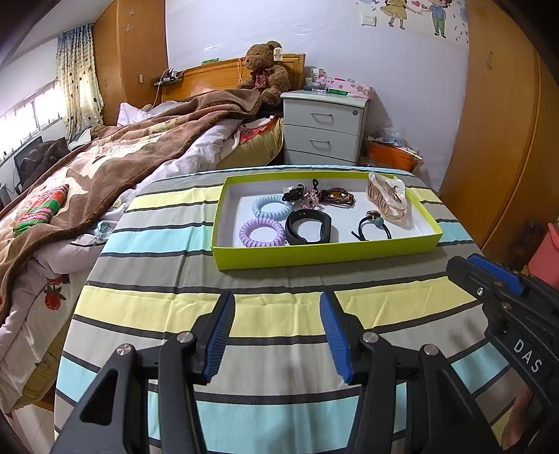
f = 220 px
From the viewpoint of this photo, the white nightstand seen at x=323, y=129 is 91.0 centimeters away.
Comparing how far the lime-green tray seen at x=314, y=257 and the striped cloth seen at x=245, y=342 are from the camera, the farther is the lime-green tray.
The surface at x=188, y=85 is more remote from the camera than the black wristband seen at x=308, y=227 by 115.1 centimeters.
